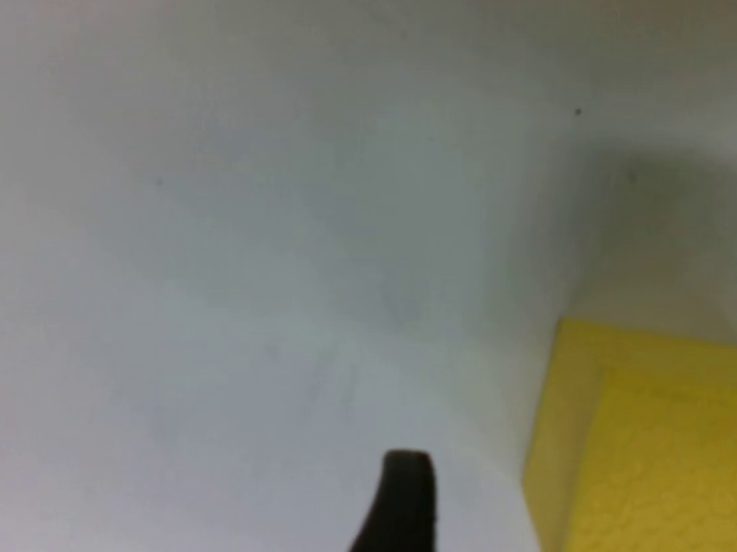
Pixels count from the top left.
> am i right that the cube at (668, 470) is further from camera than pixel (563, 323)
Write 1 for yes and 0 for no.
0
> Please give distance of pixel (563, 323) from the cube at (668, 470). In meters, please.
0.040 m.
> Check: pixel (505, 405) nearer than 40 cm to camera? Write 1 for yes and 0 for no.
1
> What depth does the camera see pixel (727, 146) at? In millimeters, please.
152 mm.
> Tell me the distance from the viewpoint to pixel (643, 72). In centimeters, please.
15.0 cm.
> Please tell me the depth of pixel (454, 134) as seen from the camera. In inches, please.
6.0 in.
